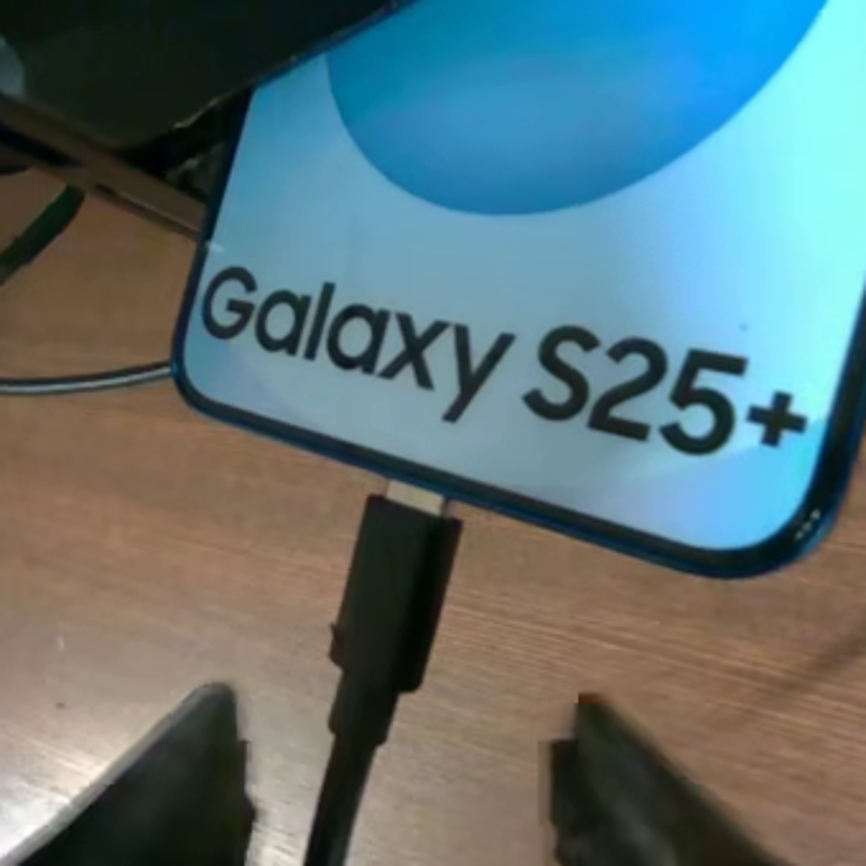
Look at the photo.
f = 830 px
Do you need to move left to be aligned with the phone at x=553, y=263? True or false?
false
